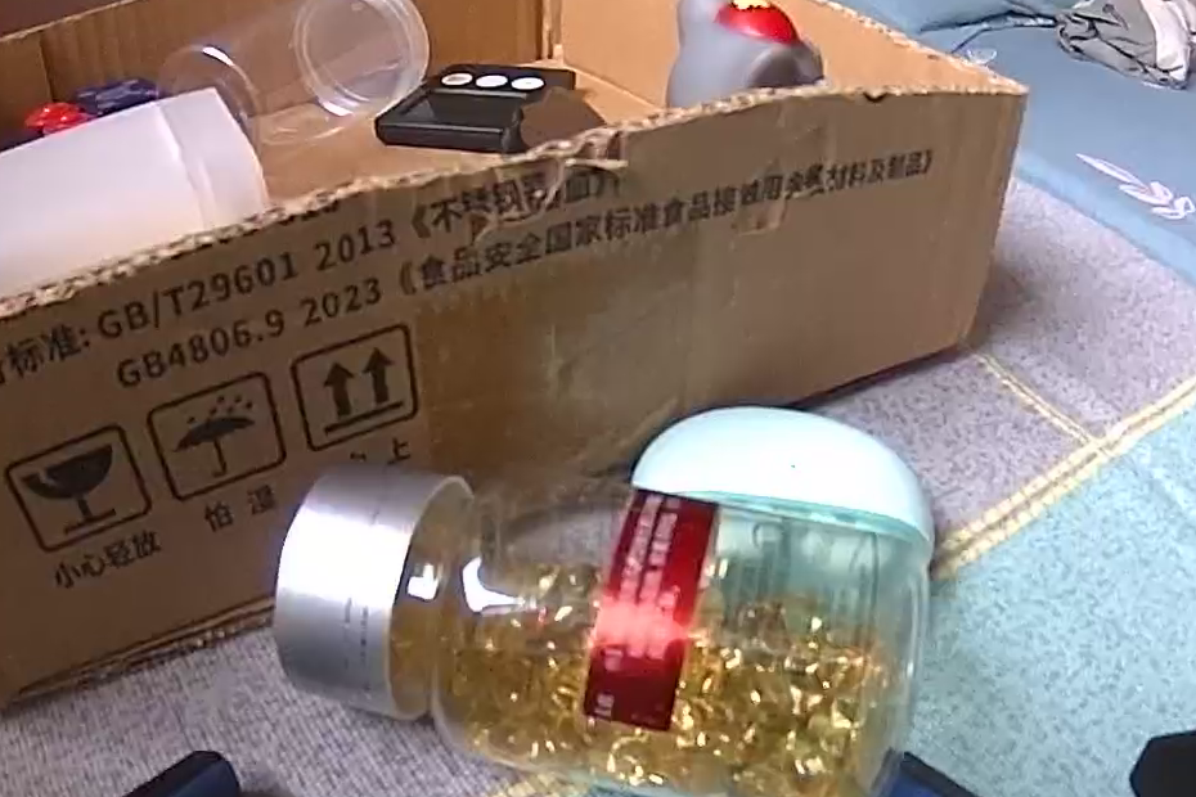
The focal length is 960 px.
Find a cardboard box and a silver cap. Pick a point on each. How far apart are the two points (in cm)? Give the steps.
Cardboard box: pixel (75, 474), depth ≈ 13.7 cm
Silver cap: pixel (354, 526), depth ≈ 14.1 cm
Gap across the image ≈ 4.6 cm
Depth gap = 14.1 − 13.7 = 0.4 cm
Total distance = √(gap across the image² + depth gap²) = √(4.6² + 0.4²) = 4.6 cm
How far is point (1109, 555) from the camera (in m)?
0.194
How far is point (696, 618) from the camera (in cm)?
12.7
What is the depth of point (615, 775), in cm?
14.0
